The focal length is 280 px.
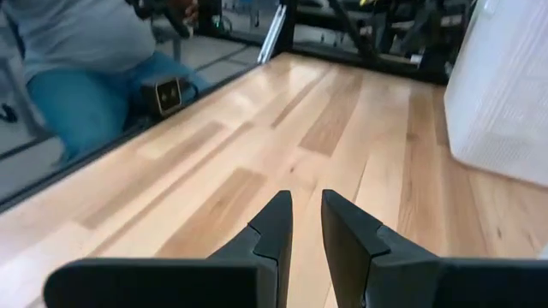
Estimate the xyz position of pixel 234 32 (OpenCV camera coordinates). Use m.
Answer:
(-0.120, -0.341, 0.769)

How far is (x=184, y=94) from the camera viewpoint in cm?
43.4

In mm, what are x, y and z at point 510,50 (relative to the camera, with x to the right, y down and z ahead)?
(231, -104, 272)

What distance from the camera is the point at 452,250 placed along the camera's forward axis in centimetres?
24.2

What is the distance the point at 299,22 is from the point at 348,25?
0.18 metres

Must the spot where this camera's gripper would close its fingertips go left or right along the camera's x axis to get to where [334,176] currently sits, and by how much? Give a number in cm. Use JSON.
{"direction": "right", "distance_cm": 5.3}

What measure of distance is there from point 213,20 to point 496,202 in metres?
0.77

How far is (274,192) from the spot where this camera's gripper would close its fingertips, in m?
0.18

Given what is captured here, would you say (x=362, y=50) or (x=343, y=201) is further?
(x=362, y=50)

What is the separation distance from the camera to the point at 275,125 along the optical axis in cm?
39.4

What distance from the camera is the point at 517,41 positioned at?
266 millimetres

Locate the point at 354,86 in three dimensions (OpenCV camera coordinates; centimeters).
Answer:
(15.3, -13.6, 54.8)

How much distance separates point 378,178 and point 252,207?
5.93 inches

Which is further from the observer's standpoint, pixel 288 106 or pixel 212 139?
pixel 288 106

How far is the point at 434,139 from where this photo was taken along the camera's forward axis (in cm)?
40.3

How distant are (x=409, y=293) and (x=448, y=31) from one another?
565 mm

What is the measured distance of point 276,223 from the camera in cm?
7.5

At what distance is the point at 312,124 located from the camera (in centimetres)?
40.7

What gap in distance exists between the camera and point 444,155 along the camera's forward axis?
1.213 ft

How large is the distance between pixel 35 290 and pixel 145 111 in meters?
0.25

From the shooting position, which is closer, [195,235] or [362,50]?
[195,235]

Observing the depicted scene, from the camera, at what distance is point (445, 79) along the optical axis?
1.990 feet

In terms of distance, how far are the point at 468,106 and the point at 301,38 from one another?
1.737ft

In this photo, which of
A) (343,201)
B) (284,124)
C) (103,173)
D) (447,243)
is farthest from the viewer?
(284,124)

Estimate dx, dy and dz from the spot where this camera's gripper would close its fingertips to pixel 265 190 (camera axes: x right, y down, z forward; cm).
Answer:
(-2.2, 1.7, 17.4)

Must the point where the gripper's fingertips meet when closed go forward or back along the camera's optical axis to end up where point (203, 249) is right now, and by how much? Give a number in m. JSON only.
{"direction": "forward", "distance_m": 0.113}

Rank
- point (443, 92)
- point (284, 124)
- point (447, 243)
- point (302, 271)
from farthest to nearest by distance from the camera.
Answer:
1. point (443, 92)
2. point (284, 124)
3. point (447, 243)
4. point (302, 271)
